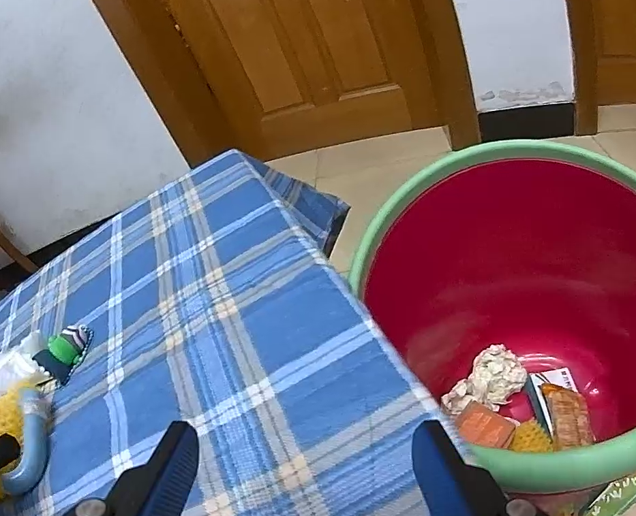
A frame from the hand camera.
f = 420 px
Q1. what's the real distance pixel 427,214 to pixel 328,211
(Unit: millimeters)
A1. 230 millimeters

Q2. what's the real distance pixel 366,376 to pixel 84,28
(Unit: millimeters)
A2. 1427 millimeters

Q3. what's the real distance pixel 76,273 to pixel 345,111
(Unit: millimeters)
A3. 1304 millimeters

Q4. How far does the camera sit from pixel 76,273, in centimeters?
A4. 36.2 centimeters

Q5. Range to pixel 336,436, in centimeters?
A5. 16.2 centimeters

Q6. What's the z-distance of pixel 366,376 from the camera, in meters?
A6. 0.180 meters

